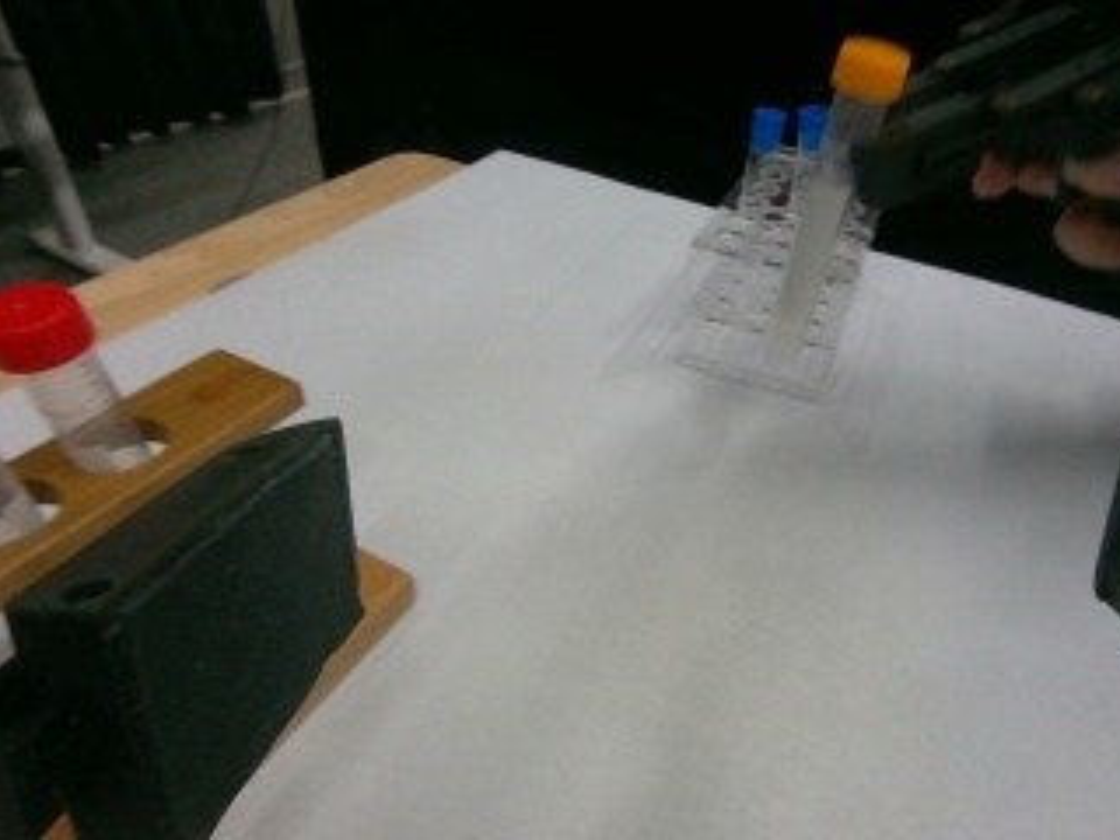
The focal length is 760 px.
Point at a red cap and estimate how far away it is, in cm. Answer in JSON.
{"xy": [29, 323], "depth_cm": 16.4}
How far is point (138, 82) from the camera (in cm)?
198.8
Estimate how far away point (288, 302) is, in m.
0.419
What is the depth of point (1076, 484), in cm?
36.3
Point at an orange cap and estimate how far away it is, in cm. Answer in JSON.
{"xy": [873, 61], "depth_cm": 22.2}
